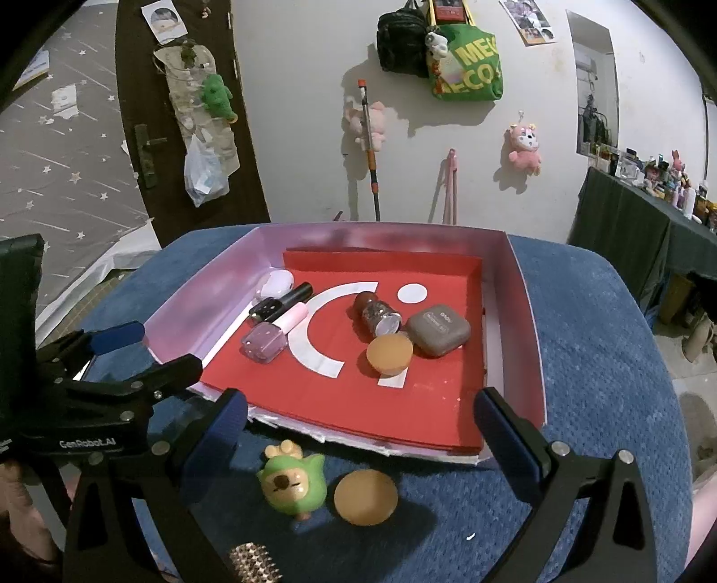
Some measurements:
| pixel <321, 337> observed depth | 266 millimeters. |
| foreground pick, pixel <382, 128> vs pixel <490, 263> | Pixel <490, 263>. |
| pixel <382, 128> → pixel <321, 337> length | 1174 millimeters. |
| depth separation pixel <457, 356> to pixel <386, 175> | 1055 millimeters. |
